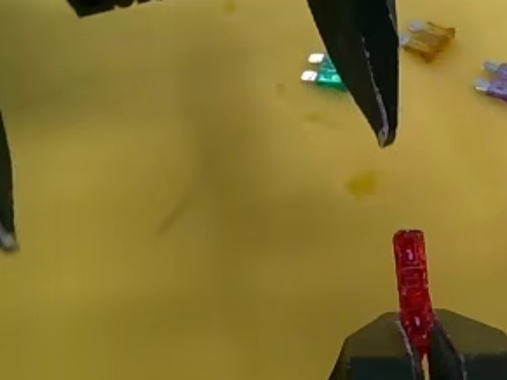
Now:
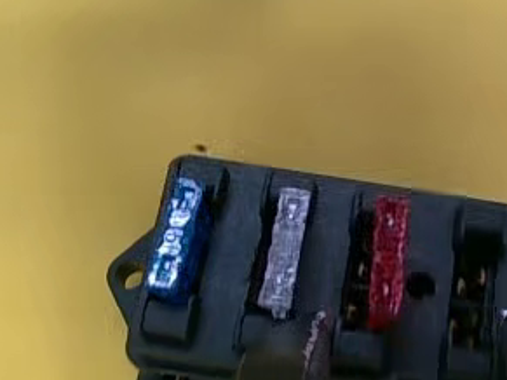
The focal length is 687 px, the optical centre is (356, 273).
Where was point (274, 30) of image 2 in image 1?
[289, 327]
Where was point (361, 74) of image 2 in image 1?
hidden
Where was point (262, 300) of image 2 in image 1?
out of view
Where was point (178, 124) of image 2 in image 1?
out of view
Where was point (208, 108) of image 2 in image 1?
out of view
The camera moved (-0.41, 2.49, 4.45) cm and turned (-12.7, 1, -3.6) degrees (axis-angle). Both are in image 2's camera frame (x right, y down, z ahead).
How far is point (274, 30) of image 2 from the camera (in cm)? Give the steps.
Match in image 1: (289, 327)
Lens distortion: small
Without the rotation = (289, 327) rotated by (12.7, -1, 3.6) degrees = (278, 169)
Shift in y = 169 - 30 = 139 px
Pixels from centre = 169 - 273 = -104 px
Depth = (focal length * move down - pixels from centre * move ahead) / shift = (687 * 2.49 - (-104) * 4.45) / 139 = (1710.63 - (-462.8)) / 139 = 2173.43 / 139 = 15.6 cm
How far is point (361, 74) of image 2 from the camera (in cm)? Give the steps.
Match in image 1: hidden, so can't triangulate
Depth by eye: about 15.4 cm
